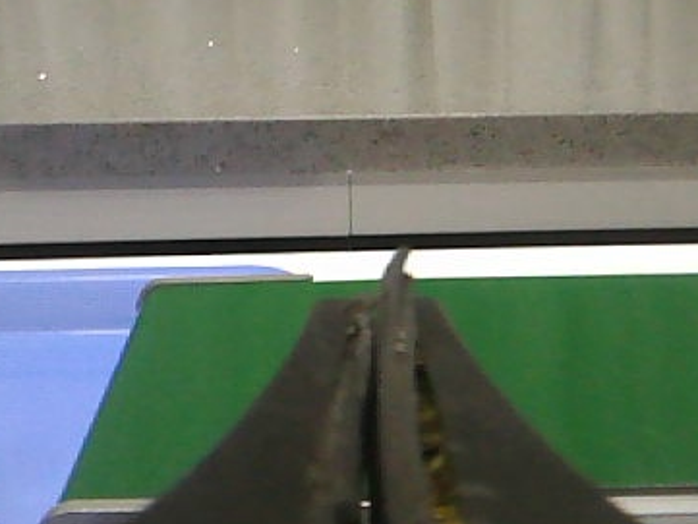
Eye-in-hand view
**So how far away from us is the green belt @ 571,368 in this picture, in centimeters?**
~37.9 cm

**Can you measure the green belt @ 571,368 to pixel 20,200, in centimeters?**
~39.8 cm

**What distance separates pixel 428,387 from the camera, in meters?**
~0.095 m

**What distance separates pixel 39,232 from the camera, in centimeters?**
~63.8 cm

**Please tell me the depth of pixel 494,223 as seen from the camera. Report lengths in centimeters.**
~63.8 cm

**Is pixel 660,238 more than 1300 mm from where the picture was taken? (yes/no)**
No

